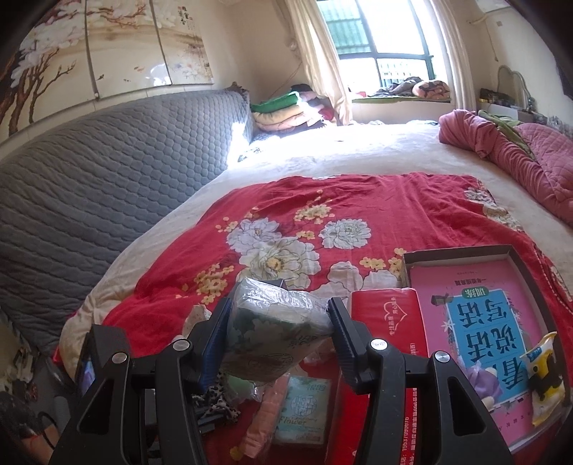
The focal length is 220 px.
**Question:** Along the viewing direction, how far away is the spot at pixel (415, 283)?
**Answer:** Its depth is about 10.6 in.

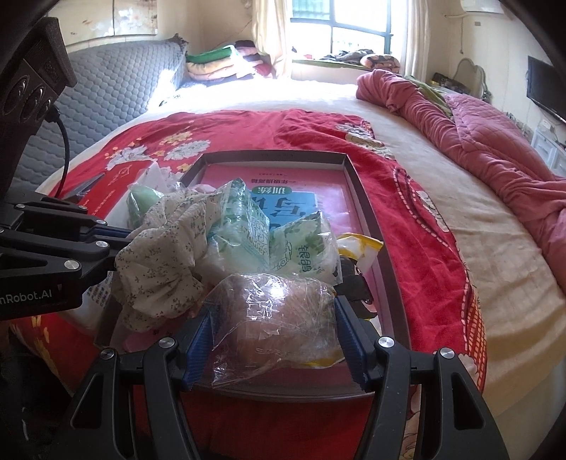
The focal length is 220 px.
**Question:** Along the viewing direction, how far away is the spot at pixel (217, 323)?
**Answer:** Its depth is about 3.9 in.

